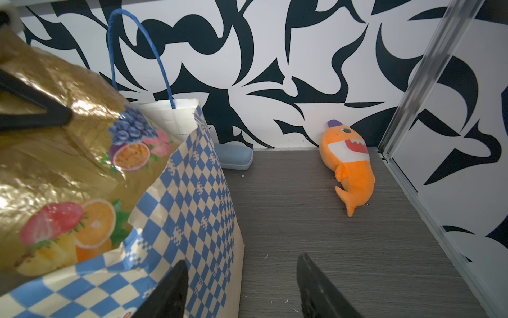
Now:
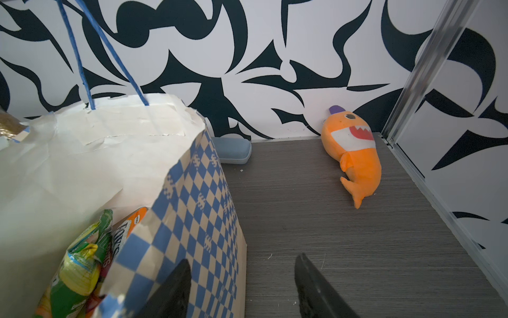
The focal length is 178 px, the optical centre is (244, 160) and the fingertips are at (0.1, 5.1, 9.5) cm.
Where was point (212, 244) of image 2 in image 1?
[209, 225]
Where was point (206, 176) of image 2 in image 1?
[205, 170]
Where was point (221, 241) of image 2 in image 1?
[217, 225]
